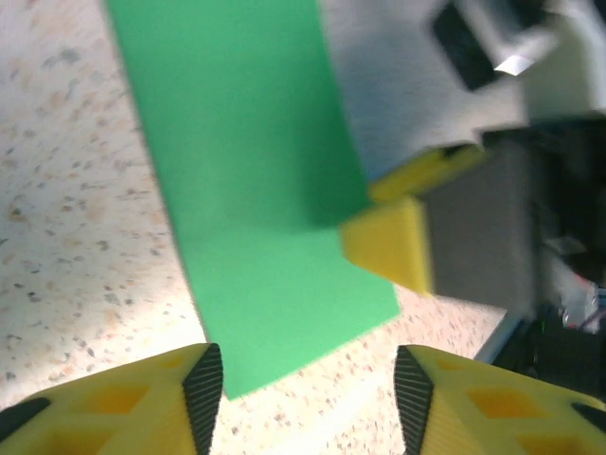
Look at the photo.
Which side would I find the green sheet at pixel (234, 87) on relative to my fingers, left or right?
left
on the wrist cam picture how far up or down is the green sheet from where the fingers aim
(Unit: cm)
up: 5.5 cm
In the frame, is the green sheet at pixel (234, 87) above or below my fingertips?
above
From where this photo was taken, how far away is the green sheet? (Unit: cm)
approximately 15.3 cm
